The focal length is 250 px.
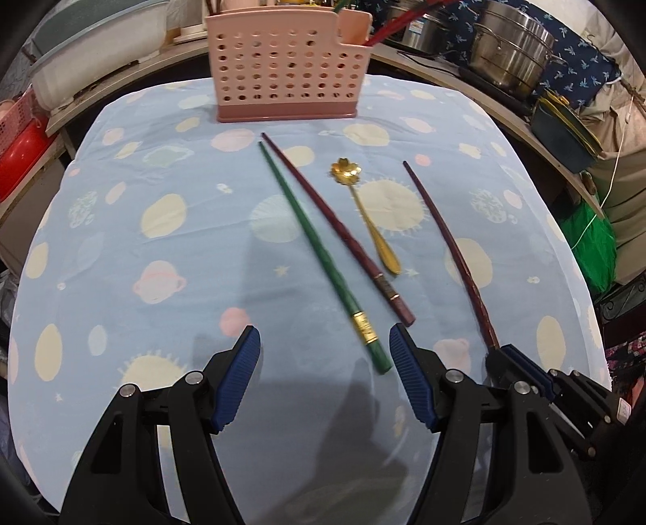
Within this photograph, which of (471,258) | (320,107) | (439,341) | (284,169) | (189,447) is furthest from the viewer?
(320,107)

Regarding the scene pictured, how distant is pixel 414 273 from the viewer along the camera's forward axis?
0.573 ft

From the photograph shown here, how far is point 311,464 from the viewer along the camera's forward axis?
10.4cm

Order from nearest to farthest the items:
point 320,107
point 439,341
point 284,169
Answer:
point 439,341 → point 284,169 → point 320,107

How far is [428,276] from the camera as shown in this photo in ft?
0.574

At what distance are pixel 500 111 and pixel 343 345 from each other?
721 mm

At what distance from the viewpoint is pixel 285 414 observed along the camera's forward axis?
11.9cm

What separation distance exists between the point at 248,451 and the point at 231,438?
0.012 meters

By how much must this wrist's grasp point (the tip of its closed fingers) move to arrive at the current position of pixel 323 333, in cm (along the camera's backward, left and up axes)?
(-1.5, -0.1, -0.8)

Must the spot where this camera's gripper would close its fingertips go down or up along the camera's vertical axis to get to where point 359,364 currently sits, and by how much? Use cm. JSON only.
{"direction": "down", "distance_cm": 2.5}

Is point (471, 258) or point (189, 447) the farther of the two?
point (471, 258)

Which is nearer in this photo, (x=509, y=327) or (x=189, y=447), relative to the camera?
(x=189, y=447)

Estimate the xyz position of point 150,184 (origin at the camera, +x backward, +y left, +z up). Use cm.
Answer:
(-19.4, 17.0, 7.7)

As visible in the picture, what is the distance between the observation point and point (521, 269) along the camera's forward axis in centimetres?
18.4

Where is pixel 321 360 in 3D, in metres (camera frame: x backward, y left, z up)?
(-0.137, 0.001, -0.057)

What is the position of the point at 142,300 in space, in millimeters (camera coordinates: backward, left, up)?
(-141, 127, -27)

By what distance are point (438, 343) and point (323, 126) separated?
25.5 centimetres

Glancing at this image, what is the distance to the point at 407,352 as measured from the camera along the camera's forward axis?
0.310ft

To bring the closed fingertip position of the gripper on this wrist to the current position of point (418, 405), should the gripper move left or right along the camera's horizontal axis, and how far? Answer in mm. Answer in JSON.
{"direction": "right", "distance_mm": 35}

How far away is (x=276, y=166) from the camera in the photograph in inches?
8.53

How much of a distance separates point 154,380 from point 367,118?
13.87 inches

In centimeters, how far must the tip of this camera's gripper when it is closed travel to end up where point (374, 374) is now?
4.4

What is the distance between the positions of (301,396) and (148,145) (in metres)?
0.314

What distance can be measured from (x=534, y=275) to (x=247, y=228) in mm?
270

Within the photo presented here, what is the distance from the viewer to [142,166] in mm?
207

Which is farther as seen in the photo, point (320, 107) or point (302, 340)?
point (320, 107)

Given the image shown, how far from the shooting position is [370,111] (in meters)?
0.296
